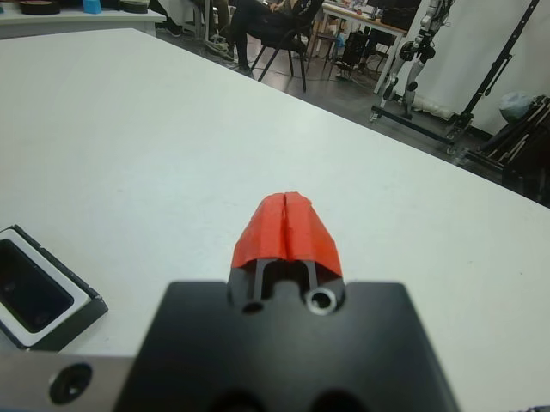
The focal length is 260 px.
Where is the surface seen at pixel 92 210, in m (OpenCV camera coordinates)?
(-0.187, -0.011, 0.250)

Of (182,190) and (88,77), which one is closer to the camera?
(182,190)

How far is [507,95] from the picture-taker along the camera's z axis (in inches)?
86.28

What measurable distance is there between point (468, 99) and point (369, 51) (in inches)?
51.84

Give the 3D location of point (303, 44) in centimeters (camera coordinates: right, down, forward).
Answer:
(19.8, -172.2, 246.8)

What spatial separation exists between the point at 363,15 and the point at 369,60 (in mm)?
656

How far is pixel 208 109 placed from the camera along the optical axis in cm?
46.2

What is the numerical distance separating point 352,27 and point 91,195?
3856 mm

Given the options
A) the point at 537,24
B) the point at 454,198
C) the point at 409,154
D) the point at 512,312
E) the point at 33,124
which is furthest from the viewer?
the point at 537,24

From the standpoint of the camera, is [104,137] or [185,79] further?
[185,79]

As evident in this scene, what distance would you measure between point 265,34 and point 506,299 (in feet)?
9.092

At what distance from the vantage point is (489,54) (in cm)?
239.0

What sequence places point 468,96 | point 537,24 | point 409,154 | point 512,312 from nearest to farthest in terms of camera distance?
point 512,312
point 409,154
point 537,24
point 468,96

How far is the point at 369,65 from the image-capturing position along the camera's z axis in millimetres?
3370

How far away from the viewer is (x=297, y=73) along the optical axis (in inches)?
120.79

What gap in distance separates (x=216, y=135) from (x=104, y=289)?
279 mm

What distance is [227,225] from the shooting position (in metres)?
0.271

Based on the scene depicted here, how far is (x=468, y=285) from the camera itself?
10.89 inches

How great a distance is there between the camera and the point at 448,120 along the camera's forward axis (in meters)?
2.834

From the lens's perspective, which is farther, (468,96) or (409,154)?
(468,96)

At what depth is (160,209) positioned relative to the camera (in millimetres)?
267

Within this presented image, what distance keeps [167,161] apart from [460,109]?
3349mm

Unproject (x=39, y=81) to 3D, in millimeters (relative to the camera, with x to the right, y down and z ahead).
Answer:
(-411, -237, 417)
